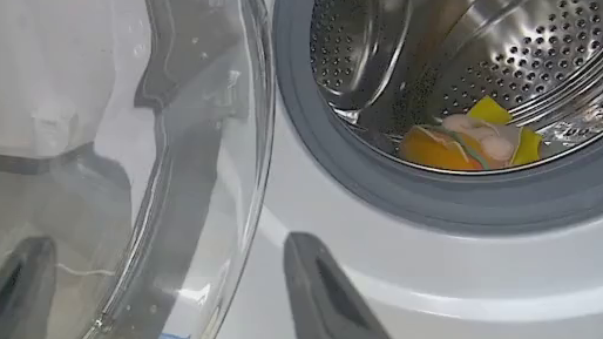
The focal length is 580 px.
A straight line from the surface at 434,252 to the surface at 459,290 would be 1.8 inches long.
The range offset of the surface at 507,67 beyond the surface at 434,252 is 11.3 inches.
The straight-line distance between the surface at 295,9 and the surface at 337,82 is 16.2 inches.
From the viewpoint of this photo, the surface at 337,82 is 34.2 inches away.
